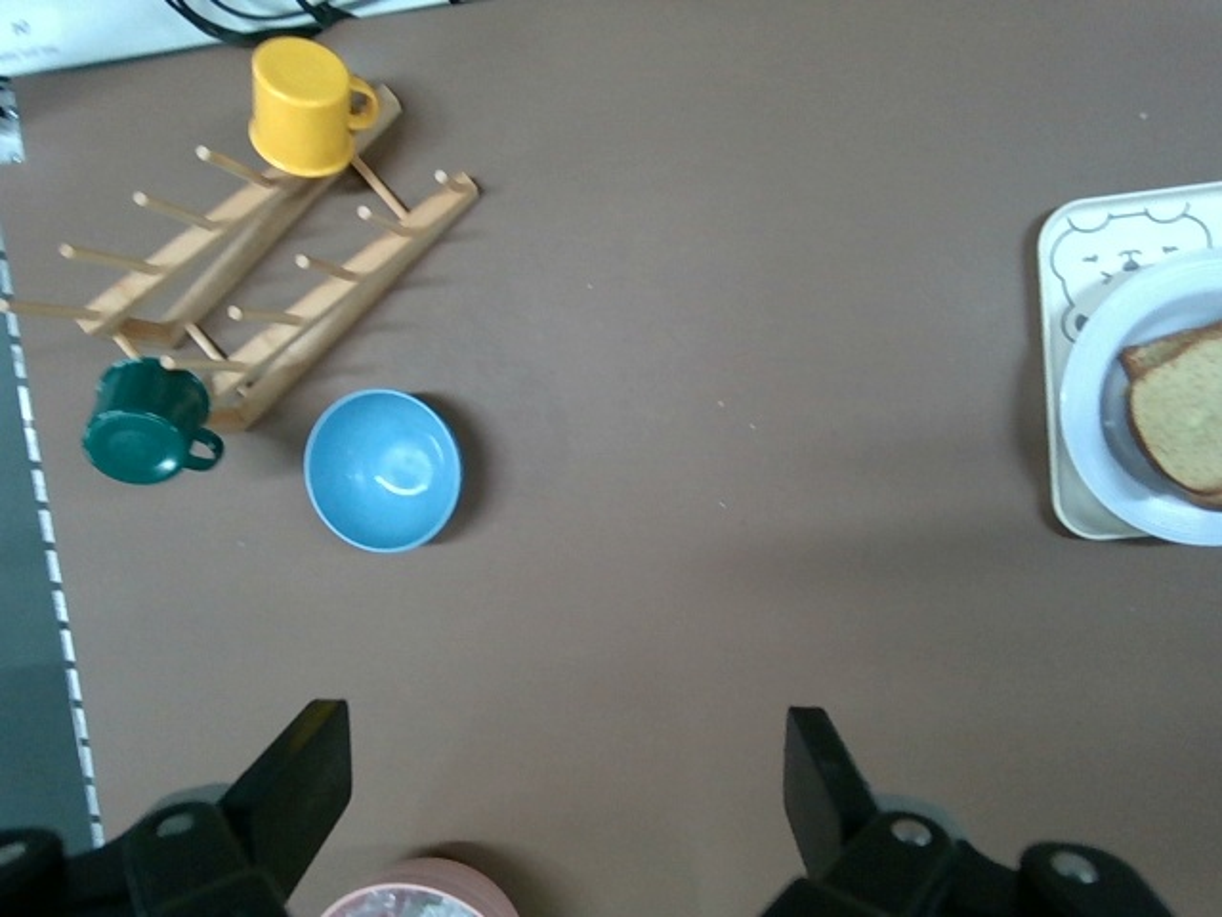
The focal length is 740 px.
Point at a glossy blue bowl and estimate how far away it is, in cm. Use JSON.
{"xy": [384, 467], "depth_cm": 64.7}
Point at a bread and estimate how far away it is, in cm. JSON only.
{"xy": [1177, 386], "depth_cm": 53.0}
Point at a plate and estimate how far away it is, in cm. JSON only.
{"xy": [1173, 297], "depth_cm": 55.7}
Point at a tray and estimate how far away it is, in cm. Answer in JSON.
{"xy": [1096, 239], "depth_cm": 57.9}
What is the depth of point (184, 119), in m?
0.664
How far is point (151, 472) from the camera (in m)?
0.534
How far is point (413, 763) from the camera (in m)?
0.686
